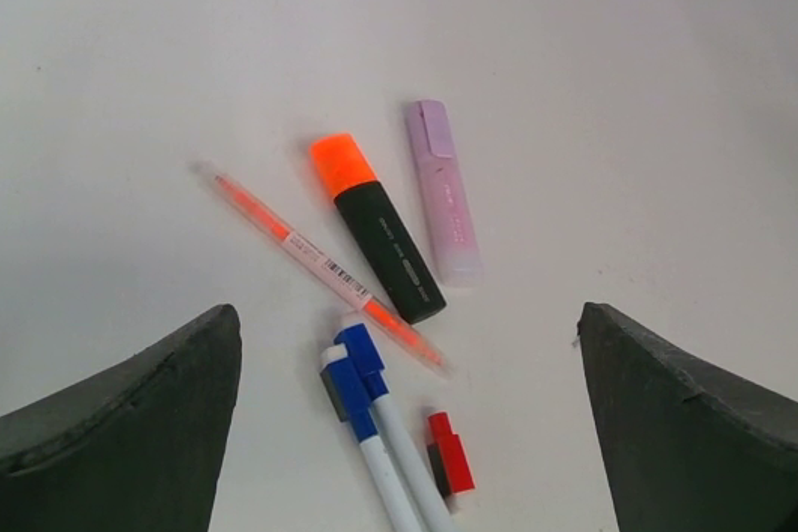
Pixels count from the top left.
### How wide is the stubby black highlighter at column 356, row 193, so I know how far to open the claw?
About 24 mm.

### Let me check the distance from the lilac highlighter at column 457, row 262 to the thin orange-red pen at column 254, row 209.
About 105 mm.

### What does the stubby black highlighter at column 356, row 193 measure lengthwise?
About 106 mm.

